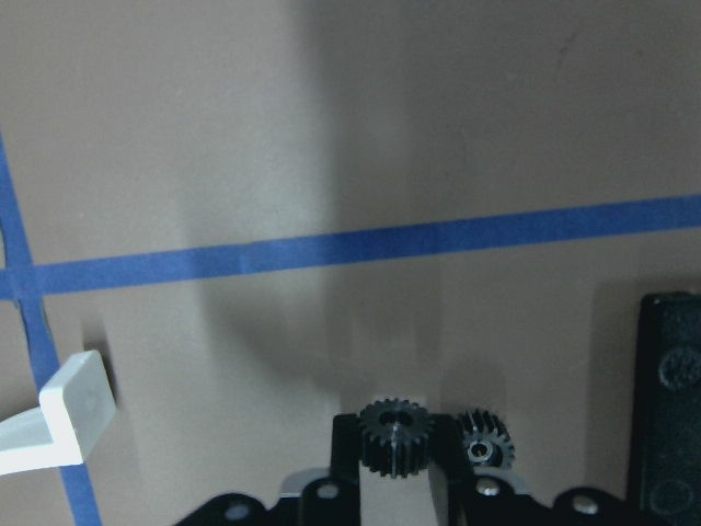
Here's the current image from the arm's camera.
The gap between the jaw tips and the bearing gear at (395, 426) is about 20 millimetres.
